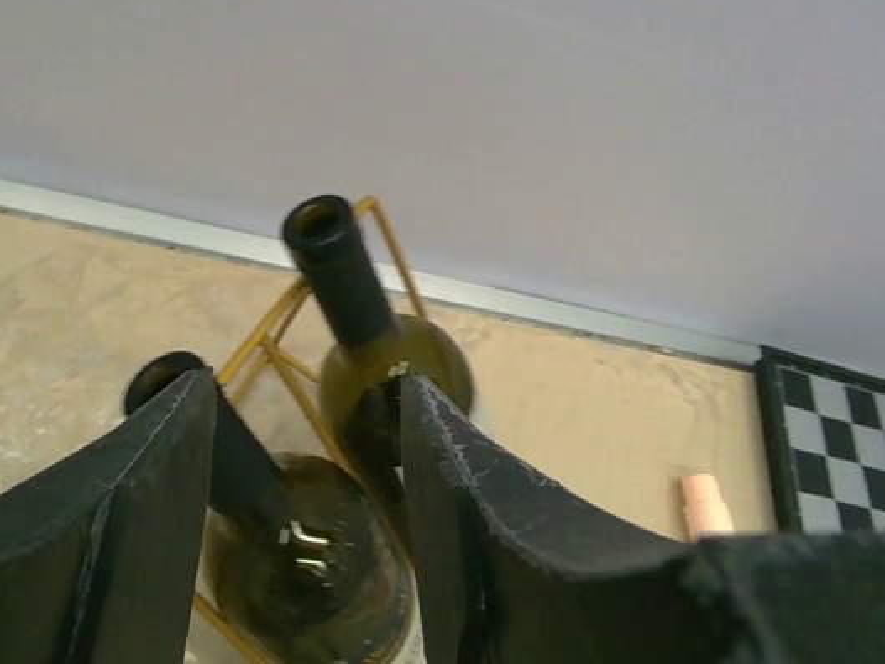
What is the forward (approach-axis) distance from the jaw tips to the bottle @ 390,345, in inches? Approx. 3.8 inches
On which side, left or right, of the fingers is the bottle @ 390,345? Right
